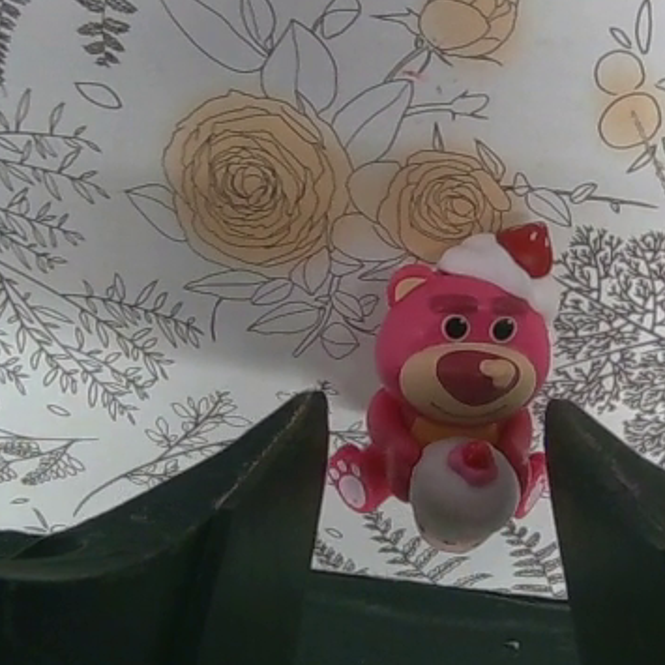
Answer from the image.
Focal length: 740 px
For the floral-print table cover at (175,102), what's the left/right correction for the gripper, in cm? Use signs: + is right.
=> -5.4
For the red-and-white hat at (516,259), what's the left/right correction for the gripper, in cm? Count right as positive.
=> +1.6
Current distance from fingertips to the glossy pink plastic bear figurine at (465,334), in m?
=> 0.023
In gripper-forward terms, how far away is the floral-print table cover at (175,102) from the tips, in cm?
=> 4.9
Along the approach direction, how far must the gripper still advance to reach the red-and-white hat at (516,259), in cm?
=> 2.0
